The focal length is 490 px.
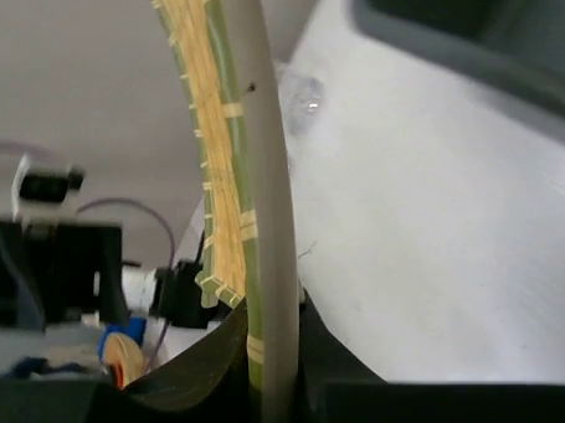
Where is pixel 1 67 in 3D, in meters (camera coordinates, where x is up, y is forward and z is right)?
(0.200, 0.694, -0.390)

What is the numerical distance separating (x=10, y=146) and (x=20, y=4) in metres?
0.209

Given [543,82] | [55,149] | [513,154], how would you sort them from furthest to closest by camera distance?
[55,149], [513,154], [543,82]

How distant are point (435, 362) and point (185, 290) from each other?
0.324m

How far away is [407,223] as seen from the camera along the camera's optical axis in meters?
0.495

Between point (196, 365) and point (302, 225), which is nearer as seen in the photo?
point (196, 365)

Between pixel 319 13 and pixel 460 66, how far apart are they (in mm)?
489

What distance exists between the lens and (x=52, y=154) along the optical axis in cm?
78.5

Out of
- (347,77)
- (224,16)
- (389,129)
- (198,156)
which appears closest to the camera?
(224,16)

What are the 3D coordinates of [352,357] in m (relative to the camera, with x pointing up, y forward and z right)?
(-0.027, 0.089, 0.013)

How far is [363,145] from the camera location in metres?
0.583

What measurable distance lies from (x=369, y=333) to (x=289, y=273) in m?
0.442

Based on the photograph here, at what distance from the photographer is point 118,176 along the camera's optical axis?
847 mm

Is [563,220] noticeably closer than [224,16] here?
No

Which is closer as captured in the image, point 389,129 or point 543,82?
point 543,82

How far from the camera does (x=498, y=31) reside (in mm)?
441

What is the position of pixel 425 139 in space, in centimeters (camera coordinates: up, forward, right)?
(7.4, 50.1, 14.8)

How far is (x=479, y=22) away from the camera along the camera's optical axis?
0.440 m

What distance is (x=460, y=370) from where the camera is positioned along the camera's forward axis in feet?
1.328

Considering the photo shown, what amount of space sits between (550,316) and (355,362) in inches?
12.97

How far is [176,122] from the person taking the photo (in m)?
0.831

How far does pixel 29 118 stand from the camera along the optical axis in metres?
0.743

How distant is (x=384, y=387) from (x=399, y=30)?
356 mm
